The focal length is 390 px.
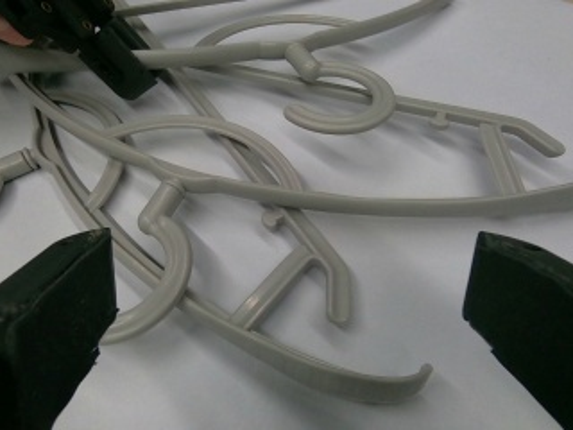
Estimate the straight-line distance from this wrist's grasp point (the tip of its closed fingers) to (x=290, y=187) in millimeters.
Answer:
94

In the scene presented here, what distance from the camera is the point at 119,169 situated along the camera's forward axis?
8.33 inches

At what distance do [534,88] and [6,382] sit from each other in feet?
1.018

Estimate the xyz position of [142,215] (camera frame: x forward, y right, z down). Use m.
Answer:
(0.177, -0.068, 0.000)

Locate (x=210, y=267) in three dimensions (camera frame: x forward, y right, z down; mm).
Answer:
(184, -37, 25)

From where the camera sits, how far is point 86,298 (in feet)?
0.225

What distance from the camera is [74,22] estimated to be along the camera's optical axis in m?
0.193

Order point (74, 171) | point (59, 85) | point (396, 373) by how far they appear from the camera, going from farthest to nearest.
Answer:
point (59, 85) > point (74, 171) > point (396, 373)

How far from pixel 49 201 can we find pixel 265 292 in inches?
5.25

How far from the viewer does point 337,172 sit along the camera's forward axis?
220 mm

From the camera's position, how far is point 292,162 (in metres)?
0.225

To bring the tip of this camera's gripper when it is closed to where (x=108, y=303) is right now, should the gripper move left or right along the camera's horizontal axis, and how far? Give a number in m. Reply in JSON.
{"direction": "left", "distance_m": 0.034}

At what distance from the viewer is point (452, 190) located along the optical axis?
215mm

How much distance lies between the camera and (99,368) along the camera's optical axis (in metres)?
0.156

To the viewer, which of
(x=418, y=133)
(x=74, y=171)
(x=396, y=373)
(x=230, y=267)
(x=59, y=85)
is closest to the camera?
(x=396, y=373)

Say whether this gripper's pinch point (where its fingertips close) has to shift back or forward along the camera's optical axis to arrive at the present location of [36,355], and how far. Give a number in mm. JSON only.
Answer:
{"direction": "back", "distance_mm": 56}

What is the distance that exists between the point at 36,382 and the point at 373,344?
0.445 ft

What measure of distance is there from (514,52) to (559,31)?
4.7cm

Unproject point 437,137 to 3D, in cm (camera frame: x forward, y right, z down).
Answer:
(23.9, 8.9, -4.6)

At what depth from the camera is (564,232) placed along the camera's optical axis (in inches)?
7.96

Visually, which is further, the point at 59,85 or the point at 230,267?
the point at 59,85

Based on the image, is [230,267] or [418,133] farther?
[418,133]

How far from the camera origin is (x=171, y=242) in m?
0.170

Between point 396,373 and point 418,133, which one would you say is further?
point 418,133

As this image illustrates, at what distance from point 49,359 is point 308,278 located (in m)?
0.133

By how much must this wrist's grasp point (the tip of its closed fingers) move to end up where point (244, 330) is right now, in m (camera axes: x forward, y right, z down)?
(0.042, -0.015, 0.040)

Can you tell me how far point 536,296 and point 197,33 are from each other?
30.0cm
